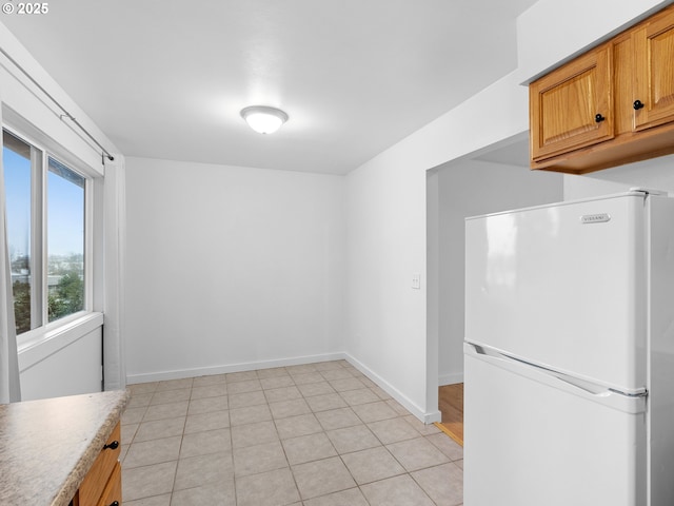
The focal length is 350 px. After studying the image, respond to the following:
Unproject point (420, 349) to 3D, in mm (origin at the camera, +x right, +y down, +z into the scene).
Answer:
(734, 845, 3041)

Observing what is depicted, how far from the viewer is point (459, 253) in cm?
394

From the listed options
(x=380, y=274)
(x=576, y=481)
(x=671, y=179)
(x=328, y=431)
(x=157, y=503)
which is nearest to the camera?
(x=576, y=481)

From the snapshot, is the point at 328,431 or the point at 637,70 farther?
the point at 328,431

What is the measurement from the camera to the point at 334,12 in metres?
1.57

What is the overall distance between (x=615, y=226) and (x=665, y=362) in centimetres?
44

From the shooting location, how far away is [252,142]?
11.2 feet

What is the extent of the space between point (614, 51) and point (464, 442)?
5.71ft

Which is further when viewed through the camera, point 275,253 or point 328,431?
point 275,253

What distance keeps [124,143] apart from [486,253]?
3.48 meters

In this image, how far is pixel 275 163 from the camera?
4.14 m

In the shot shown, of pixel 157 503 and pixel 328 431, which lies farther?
pixel 328 431

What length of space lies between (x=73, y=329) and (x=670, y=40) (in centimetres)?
359

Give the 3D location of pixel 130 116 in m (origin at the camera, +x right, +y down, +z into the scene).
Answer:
(-1.64, -1.08, 2.74)

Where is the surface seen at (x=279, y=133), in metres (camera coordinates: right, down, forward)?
(-0.53, -1.09, 3.18)

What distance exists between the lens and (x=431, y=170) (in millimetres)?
2912

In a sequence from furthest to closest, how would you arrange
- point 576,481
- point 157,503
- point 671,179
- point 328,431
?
point 328,431
point 157,503
point 671,179
point 576,481

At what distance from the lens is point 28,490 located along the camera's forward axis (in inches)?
28.3

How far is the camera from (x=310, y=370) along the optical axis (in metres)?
4.27

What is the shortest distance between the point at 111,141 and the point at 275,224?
188cm

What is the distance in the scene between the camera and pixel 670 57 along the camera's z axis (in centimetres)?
111

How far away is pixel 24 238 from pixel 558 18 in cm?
307

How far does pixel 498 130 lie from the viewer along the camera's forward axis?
7.01 feet
